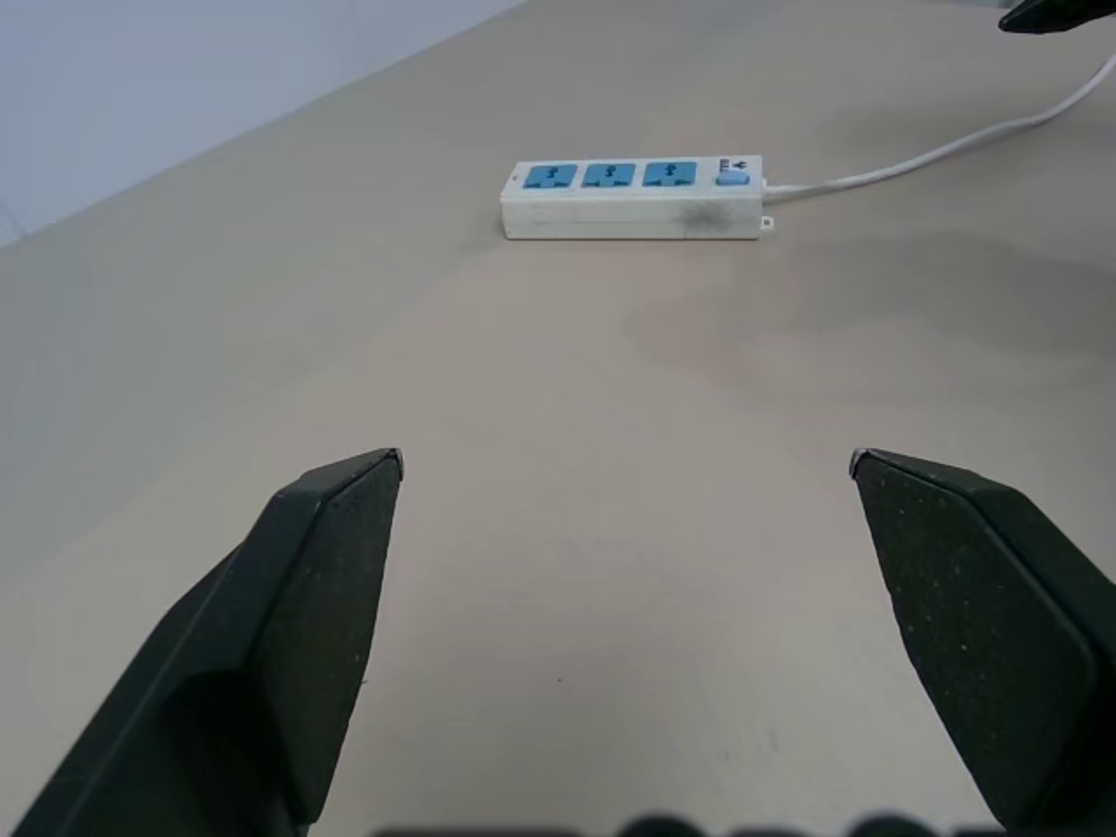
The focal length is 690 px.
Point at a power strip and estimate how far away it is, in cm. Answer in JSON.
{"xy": [665, 196], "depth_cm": 43.4}
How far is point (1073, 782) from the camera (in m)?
0.06
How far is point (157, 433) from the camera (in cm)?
37.9
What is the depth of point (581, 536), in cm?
29.9
